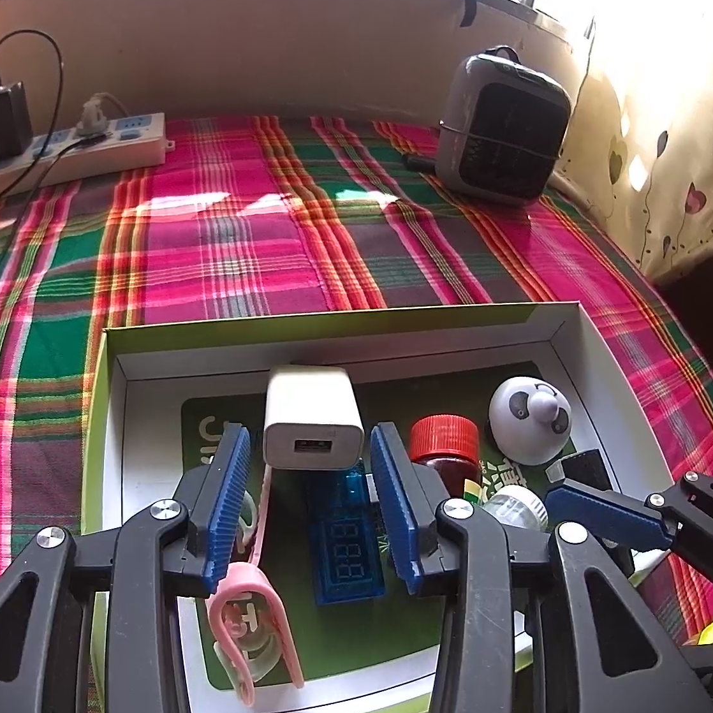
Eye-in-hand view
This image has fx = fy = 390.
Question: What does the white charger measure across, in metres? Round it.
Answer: 0.03 m.

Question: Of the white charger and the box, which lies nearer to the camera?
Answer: The white charger.

